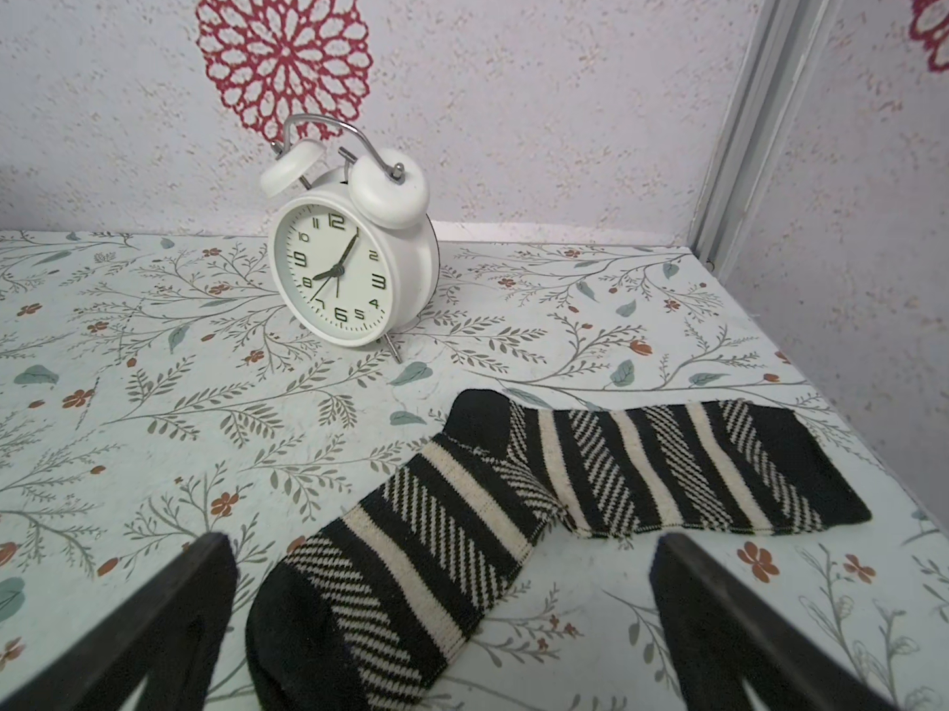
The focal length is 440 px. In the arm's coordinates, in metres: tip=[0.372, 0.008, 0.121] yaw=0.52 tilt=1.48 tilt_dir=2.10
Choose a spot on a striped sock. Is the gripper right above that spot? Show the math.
Striped sock: at (372, 606)
Where the gripper would land: below the image
Offset right in the image ≈ -0.031 m
Offset up in the image ≈ 0.041 m
Image right, in the arm's axes = (cos(yaw), sin(yaw)) = (cos(0.52), sin(0.52)) = (0.868, 0.497)
Image up, in the arm's axes = (-sin(yaw), cos(yaw)) = (-0.497, 0.868)
Move = offset right · image right + offset up · image up = -0.031 · (0.868, 0.497) + 0.041 · (-0.497, 0.868) = (-0.047, 0.020) m
New position = tip + move = (0.372, 0.008) + (-0.047, 0.020) = (0.325, 0.028) m
Length of the move = √((-0.047)² + 0.020²) = 0.051 m
Lined up (within 0.02 m)? 0.051 ≥ 0.02, so no
